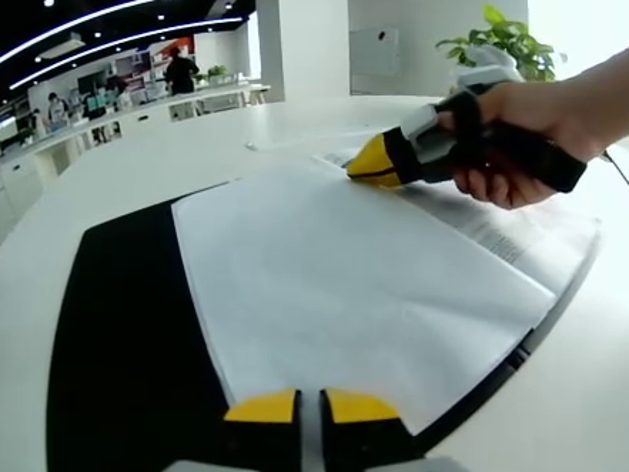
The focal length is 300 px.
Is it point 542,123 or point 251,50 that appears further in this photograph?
point 251,50

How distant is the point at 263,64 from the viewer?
2.735m

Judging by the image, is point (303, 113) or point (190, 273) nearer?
point (190, 273)

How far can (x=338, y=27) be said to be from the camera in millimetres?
2465

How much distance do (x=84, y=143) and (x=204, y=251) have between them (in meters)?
3.270

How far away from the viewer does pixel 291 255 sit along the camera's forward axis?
7.97 inches

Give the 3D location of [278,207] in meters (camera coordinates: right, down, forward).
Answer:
(-0.032, -0.025, 0.265)

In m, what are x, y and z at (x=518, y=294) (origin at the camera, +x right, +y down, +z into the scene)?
(0.125, 0.034, 0.150)

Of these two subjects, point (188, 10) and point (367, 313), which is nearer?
point (367, 313)

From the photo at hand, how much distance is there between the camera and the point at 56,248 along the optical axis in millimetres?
240

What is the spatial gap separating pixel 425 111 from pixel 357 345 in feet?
0.608

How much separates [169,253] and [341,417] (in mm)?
190

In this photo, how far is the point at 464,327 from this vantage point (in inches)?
5.43

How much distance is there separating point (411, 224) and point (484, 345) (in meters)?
0.114

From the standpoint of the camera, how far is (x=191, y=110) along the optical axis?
365.3 centimetres

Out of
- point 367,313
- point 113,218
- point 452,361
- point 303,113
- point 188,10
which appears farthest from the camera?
point 188,10

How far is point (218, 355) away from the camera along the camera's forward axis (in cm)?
13.7

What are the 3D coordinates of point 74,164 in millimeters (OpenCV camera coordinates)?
(-645, -205, 605)

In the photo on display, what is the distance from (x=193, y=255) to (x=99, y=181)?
1.206 feet

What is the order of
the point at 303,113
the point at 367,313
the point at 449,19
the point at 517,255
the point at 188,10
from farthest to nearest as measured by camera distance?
the point at 188,10, the point at 449,19, the point at 303,113, the point at 517,255, the point at 367,313

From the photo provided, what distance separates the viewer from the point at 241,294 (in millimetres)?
175

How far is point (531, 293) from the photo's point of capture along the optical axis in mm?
149

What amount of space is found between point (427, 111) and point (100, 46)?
7194 millimetres
